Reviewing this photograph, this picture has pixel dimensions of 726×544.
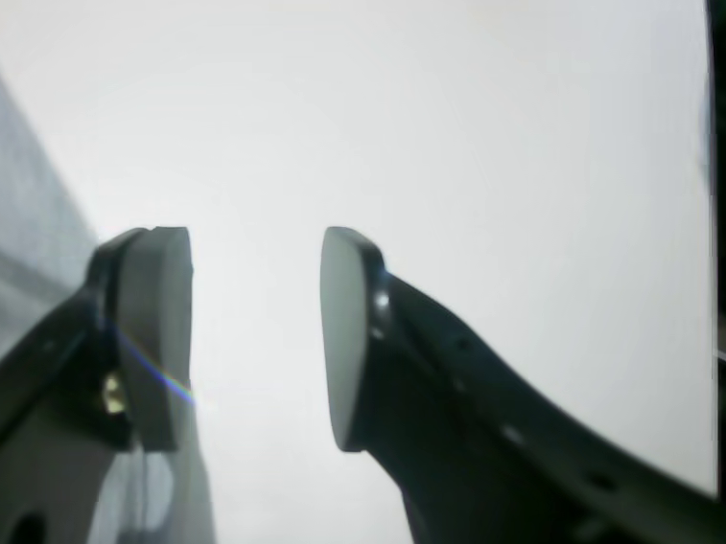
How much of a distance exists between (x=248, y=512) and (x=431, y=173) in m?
0.187

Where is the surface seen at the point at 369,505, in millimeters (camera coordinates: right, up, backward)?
(2, -104, -232)

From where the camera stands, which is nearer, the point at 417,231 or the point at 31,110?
the point at 31,110

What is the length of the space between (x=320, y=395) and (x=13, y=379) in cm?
17.0

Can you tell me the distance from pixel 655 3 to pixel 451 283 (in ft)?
1.013

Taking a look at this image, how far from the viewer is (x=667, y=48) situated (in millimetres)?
433

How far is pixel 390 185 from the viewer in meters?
0.269

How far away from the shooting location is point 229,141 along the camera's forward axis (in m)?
0.226

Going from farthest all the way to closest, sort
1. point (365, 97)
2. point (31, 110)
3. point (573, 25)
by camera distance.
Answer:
point (573, 25) > point (365, 97) > point (31, 110)

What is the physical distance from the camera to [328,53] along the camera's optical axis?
262 millimetres

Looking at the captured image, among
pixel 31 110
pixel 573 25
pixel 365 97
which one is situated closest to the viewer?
pixel 31 110

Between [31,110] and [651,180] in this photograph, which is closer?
[31,110]

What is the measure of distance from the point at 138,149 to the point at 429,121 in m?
0.154

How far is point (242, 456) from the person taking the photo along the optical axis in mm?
205

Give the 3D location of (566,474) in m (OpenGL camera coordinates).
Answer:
(0.020, -0.021, -0.056)

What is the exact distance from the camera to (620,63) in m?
0.396

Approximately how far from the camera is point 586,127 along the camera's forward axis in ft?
1.189

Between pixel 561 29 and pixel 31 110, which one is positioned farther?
pixel 561 29

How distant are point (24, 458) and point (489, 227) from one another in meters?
0.269

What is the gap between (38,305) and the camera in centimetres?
17.6

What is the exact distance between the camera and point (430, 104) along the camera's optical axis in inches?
11.52

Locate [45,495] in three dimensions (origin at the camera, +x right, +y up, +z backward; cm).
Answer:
(-4.4, -3.1, -6.6)

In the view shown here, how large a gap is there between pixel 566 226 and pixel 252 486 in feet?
0.780
